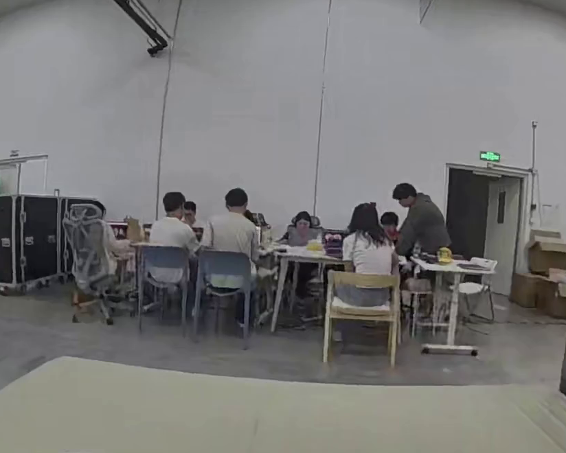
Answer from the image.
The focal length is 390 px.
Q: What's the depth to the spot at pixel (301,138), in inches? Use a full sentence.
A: The spot at pixel (301,138) lies at roughly 237.0 inches from the camera.
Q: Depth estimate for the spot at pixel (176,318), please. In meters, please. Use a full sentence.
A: The range from the camera to the spot at pixel (176,318) is 3.927 meters.
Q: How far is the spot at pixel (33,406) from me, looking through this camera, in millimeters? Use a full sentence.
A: From the viewpoint of this photo, the spot at pixel (33,406) is 971 millimeters away.
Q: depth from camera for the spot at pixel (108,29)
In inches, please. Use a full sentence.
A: The camera sees the spot at pixel (108,29) at a depth of 248.8 inches.
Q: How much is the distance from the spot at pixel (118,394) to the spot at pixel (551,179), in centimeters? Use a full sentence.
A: From the spot at pixel (118,394) to the spot at pixel (551,179) it is 701.0 centimeters.
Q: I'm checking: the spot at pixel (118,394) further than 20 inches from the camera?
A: yep
